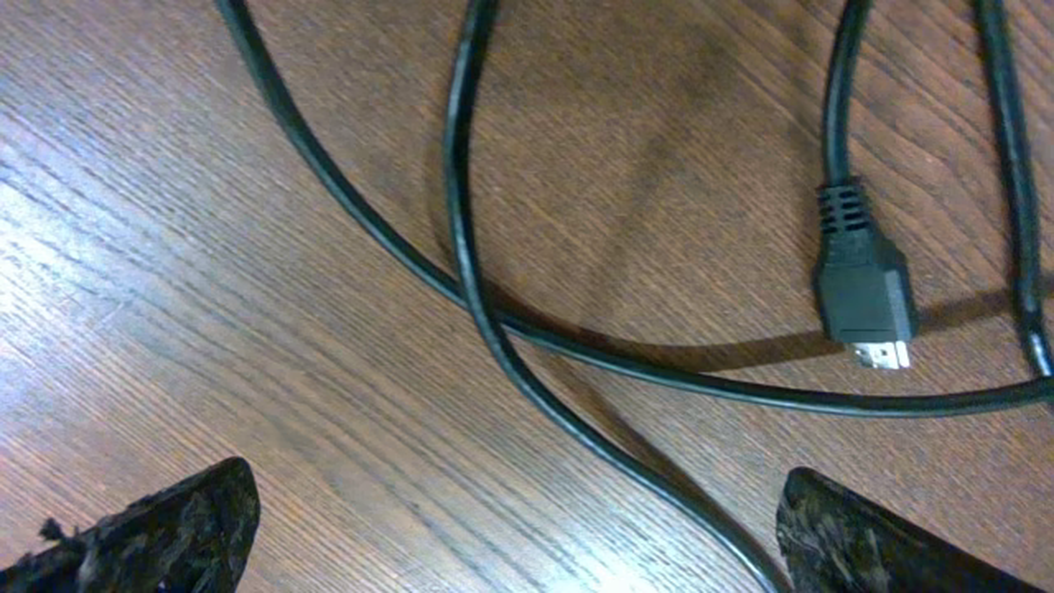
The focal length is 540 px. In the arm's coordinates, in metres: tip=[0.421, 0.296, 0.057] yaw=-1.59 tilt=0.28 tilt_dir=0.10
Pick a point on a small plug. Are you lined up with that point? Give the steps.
Small plug: at (862, 282)
Going straight down, the gripper lands at: (529, 393)
Gap right in the image ≈ 0.083 m
Gap up in the image ≈ 0.033 m
Image right, in the arm's axes = (cos(yaw), sin(yaw)) = (cos(-1.59), sin(-1.59)) = (-0.019, -1.000)
Image up, in the arm's axes = (-sin(yaw), cos(yaw)) = (1.000, -0.019)
Move = gap right × image right + gap up × image up = 0.083 × (-0.019, -1.000) + 0.033 × (1.000, -0.019) = (0.031, -0.084) m
Target = tip + move = (0.421, 0.296) + (0.031, -0.084) = (0.452, 0.212) m
Length of the move = √(0.031² + (-0.084)²) = 0.090 m
Lined up (within 0.02 m)? 0.090 ≥ 0.02, so no
